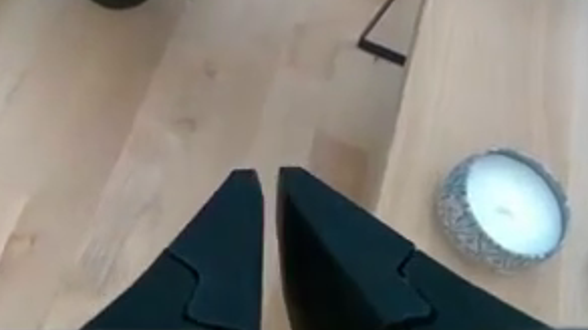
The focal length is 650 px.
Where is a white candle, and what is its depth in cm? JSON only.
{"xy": [512, 202], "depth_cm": 33.4}
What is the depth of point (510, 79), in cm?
40.7
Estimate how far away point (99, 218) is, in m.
0.474
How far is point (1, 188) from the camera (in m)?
0.472
